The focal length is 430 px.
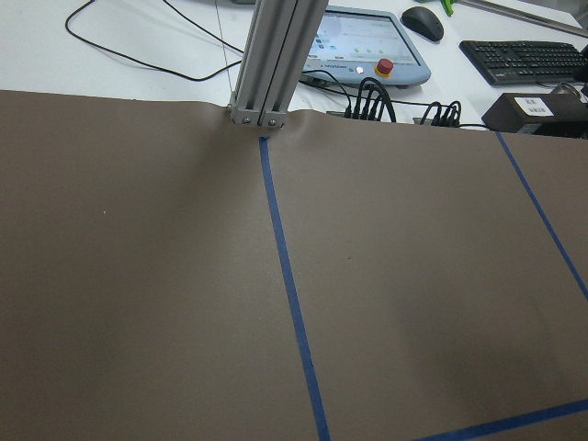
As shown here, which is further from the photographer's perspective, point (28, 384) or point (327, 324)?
point (327, 324)

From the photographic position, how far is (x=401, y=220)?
518 millimetres

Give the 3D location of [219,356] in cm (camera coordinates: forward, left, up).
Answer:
(36.8, 6.5, -11.5)

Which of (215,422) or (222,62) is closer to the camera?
(215,422)

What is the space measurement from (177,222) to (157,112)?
150 millimetres

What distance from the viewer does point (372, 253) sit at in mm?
478

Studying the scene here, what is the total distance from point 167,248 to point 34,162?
0.156 meters

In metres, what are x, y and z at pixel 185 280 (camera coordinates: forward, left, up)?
(0.396, 0.101, -0.054)

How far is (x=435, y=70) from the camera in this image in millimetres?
927

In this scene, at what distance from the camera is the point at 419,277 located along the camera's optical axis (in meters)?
0.480

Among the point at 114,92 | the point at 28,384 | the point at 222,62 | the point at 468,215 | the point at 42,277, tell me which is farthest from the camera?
the point at 222,62

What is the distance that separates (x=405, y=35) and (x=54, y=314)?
2.814 ft

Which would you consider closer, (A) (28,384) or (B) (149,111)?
(A) (28,384)

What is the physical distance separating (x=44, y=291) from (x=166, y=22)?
572mm

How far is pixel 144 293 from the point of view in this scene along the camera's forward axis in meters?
0.378

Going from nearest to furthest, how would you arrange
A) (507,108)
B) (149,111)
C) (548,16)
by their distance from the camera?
1. (149,111)
2. (507,108)
3. (548,16)

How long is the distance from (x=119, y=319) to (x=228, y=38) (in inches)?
23.32

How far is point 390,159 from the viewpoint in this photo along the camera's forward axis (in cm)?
57.1

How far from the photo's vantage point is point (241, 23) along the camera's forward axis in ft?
2.669

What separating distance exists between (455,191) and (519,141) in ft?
0.674

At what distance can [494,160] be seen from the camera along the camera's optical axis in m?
0.639

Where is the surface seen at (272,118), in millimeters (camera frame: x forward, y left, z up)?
(516, 26, 126)

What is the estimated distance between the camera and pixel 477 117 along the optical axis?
875mm
